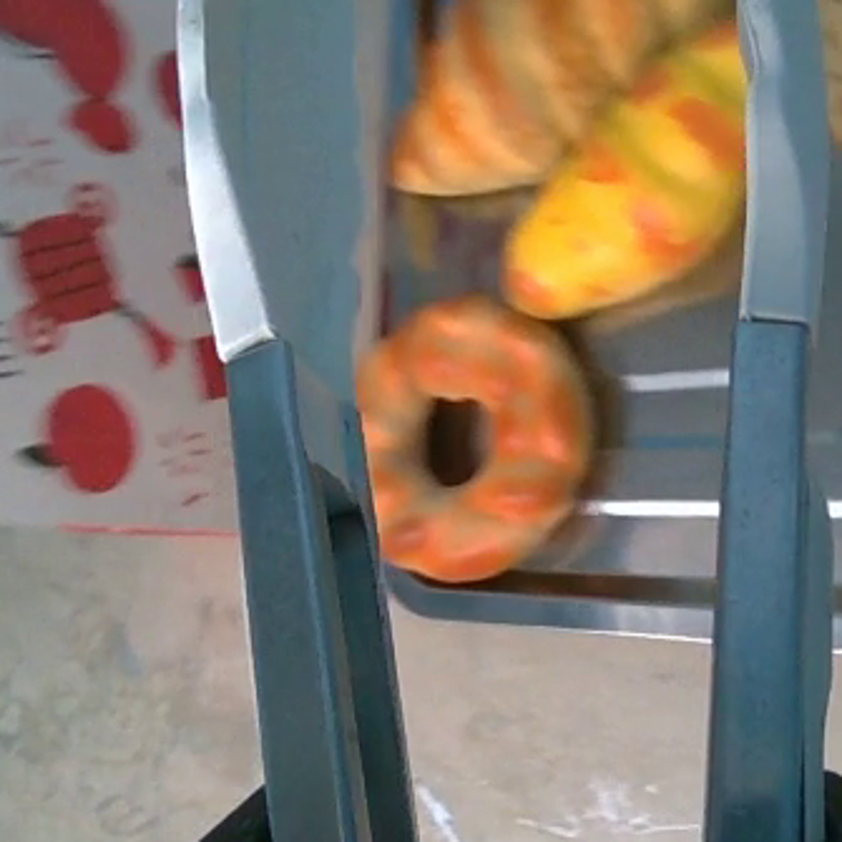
[request] If the photo were read like a map with north at the top, which of the croissant @ x=551, y=46 or the donut @ x=471, y=438 would be further south?
A) the croissant
B) the donut
[reply] B
[request] If I push the croissant @ x=551, y=46 from its right side, will it move away from the centre or toward the centre of the photo?
A) toward the centre
B) away from the centre
[reply] A
[request] If the robot grabbed at the view's centre and missed the croissant @ x=551, y=46, on which side of the croissant @ x=551, y=46 did that attempt land, right or left?
A) right
B) left
[reply] B
